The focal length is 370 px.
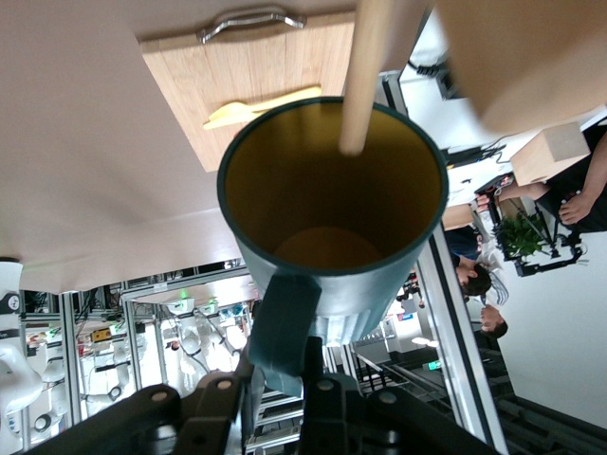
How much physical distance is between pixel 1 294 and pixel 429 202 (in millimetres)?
1175

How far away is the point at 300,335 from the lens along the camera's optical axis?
4.66 inches

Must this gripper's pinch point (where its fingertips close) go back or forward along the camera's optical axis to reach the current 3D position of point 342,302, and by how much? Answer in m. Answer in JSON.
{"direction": "back", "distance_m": 0.027}

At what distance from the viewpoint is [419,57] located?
52.9 cm

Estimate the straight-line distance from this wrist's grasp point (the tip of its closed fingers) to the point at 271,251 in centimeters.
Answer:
7.0

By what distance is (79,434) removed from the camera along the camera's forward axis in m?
0.09

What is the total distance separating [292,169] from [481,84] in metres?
0.20

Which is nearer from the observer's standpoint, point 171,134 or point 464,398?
point 464,398

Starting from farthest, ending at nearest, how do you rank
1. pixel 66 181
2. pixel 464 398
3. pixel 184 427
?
pixel 66 181
pixel 464 398
pixel 184 427

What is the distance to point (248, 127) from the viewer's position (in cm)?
15.1

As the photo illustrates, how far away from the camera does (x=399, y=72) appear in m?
0.54

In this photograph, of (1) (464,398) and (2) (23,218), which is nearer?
(1) (464,398)

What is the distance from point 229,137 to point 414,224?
48.4cm

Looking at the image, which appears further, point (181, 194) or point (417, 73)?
point (181, 194)

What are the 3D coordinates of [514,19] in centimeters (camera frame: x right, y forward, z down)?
(13.8, 24.2, -14.1)

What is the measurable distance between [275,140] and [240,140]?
0.070 ft

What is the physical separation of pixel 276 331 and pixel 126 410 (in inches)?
1.88

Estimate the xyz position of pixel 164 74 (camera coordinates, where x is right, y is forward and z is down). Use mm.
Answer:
(-163, 418, -180)

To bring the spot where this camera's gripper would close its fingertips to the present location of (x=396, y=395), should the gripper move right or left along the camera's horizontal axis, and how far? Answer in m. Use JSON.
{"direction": "right", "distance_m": 0.037}

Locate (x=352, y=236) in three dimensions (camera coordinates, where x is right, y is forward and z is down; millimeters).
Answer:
(27, 220, 3)

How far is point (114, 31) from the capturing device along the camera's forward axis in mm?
364

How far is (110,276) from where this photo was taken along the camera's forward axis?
1.49 metres

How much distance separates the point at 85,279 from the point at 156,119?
1.18 metres

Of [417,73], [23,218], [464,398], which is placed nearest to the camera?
[464,398]

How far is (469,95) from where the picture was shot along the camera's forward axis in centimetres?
30.3

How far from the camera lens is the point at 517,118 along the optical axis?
0.964 feet

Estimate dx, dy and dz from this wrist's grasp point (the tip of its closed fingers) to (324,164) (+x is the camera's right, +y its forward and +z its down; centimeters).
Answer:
(1.9, 2.0, -9.6)
